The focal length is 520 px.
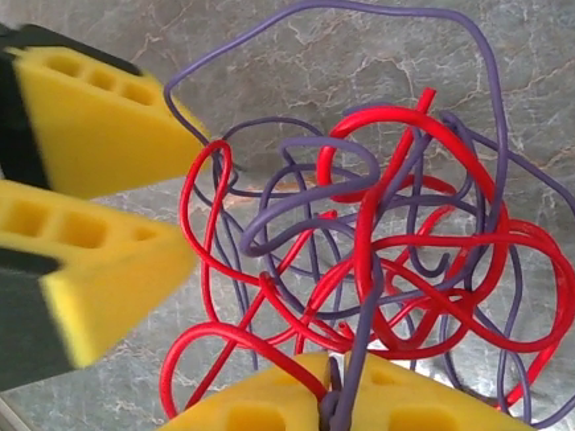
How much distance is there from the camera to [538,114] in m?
0.141

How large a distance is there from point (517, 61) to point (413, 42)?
0.121 feet

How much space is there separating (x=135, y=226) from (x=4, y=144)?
72 mm

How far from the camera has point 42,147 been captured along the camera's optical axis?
0.577ft

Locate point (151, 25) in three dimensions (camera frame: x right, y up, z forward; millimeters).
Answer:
(-69, 96, 265)

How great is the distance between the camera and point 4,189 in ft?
0.410

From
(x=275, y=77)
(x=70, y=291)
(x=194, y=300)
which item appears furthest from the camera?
(x=194, y=300)

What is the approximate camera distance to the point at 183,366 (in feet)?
0.809

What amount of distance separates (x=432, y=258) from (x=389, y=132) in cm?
4.5

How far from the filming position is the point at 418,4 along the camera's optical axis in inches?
6.55

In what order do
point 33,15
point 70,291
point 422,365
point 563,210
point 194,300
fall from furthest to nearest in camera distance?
1. point 33,15
2. point 194,300
3. point 422,365
4. point 563,210
5. point 70,291

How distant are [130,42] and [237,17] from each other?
81 mm

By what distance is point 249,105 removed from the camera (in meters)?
0.219

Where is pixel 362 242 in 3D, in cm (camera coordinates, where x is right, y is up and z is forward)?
(1.4, -0.5, 9.3)

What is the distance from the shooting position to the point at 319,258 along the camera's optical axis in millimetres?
193

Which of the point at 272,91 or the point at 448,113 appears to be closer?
the point at 448,113

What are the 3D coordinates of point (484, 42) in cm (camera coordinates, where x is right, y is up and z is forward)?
(5.9, 5.2, 14.7)

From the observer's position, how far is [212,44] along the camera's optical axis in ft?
0.768

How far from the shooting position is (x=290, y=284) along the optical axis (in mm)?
203

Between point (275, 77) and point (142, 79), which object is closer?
point (142, 79)

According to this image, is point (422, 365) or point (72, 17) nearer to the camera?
point (422, 365)

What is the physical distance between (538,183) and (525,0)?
0.179 ft

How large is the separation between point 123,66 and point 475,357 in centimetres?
15.0
